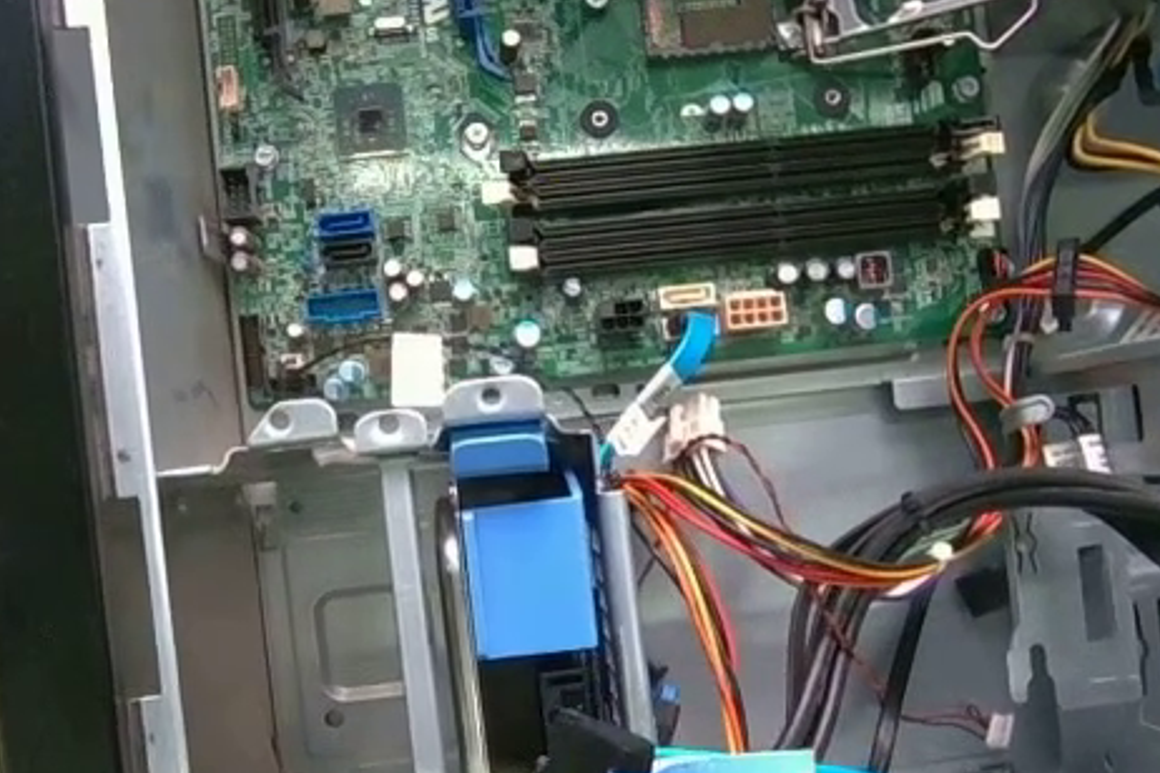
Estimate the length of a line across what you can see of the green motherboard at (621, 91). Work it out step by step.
Real span: about 24.5 cm
Edge pixels: (215, 127), (978, 60)
Span in pixels = sqrt((978 - 215)^2 + (127 - 60)^2) = 766 px
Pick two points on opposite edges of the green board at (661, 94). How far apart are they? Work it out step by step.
Real span: about 24.4 cm
Edge pixels: (217, 133), (978, 67)
Span in pixels = sqrt((978 - 217)^2 + (133 - 67)^2) = 764 px
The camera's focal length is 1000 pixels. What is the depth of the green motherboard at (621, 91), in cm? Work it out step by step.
Depth = focal length * real span / span in pixels = 1000 * 24.5 / 766 = 32.0 cm
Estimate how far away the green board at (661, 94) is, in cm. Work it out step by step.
Depth = focal length * real span / span in pixels = 1000 * 24.4 / 764 = 31.9 cm
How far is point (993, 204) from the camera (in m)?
0.298
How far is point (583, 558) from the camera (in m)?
0.173
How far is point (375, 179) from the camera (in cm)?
31.2
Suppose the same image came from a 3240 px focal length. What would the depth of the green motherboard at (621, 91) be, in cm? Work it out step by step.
Depth = focal length * real span / span in pixels = 3240 * 24.5 / 766 = 103.6 cm
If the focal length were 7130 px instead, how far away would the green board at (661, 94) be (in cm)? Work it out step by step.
Depth = focal length * real span / span in pixels = 7130 * 24.4 / 764 = 227.7 cm
